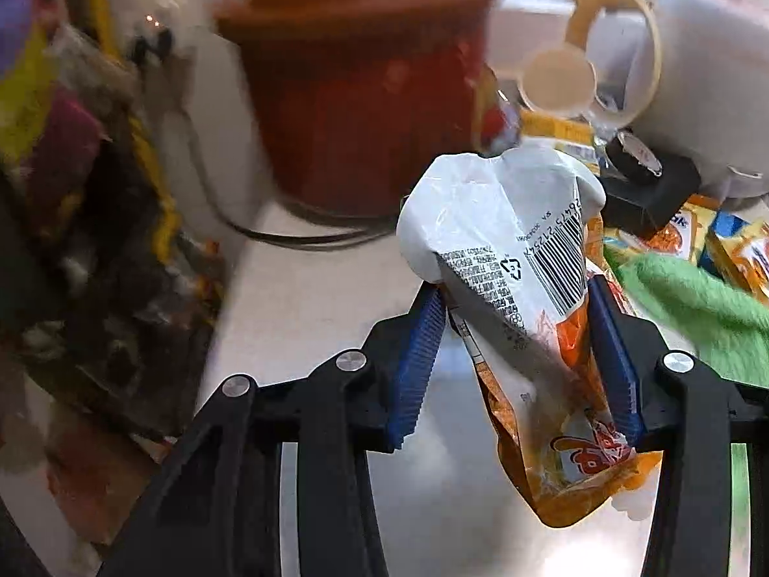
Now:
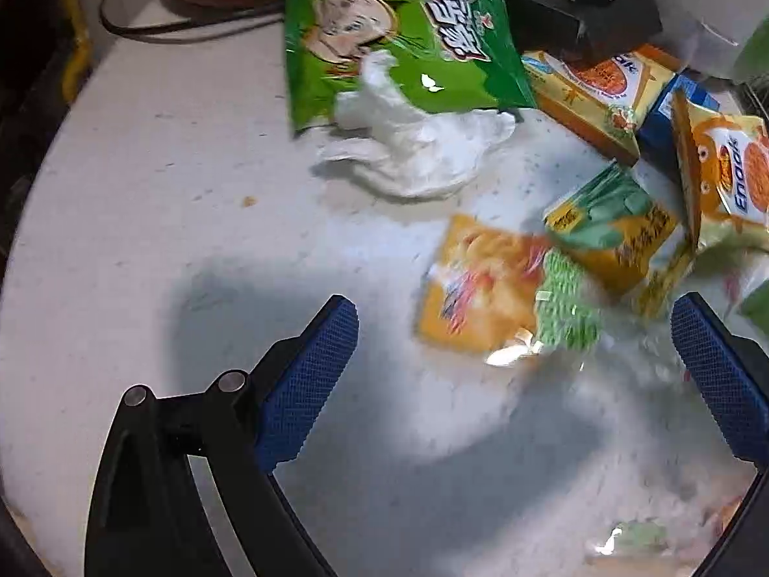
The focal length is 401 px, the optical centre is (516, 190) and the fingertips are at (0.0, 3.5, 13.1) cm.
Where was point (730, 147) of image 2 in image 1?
[756, 255]
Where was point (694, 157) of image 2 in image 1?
[739, 275]
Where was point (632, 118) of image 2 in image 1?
[689, 265]
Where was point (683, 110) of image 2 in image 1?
[719, 247]
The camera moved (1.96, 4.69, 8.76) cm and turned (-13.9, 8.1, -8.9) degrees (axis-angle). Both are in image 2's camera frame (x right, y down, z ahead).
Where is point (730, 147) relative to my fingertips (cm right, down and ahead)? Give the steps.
In image 1: (756, 255)
Lens distortion: too large to triangulate
Estimated depth ≈ 20.6 cm
Right of the camera ≈ 12.3 cm
Down from the camera ≈ -2.5 cm
Offset = (right, down, depth) - fingertips = (12.3, -2.5, 20.6) - (0.0, 3.5, 13.1) = (12.3, -6.0, 7.5) cm
If I closed now, would that point be between the fingertips? no
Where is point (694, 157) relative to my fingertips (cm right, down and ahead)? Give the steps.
In image 1: (739, 275)
Lens distortion: too large to triangulate
Estimated depth ≈ 20.0 cm
Right of the camera ≈ 9.6 cm
Down from the camera ≈ -1.8 cm
Offset = (right, down, depth) - fingertips = (9.6, -1.8, 20.0) - (0.0, 3.5, 13.1) = (9.6, -5.3, 6.9) cm
If I closed now, would that point be between the fingertips? no
